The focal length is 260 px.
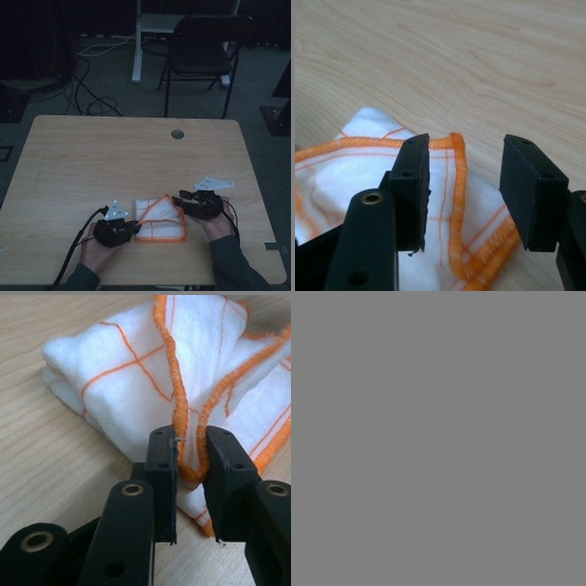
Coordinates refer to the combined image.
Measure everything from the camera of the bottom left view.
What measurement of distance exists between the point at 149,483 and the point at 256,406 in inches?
4.19

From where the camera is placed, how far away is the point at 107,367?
11.2cm

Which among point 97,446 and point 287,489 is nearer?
point 287,489

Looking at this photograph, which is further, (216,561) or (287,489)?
(216,561)

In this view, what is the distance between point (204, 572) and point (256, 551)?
0.177 ft

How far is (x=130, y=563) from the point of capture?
50 millimetres

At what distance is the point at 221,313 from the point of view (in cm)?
16.2

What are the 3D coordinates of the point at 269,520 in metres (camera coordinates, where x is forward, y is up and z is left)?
(0.059, -0.018, -0.029)

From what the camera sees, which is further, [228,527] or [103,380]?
[103,380]

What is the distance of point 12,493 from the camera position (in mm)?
119

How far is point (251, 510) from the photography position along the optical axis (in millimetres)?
71

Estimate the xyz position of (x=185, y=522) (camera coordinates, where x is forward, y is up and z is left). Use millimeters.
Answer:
(124, -39, -19)

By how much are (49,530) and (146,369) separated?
85 millimetres

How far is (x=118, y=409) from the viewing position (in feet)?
0.351

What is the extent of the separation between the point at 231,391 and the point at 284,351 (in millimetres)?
52

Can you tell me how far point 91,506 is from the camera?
0.121 m

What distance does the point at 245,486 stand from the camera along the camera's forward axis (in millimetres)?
73
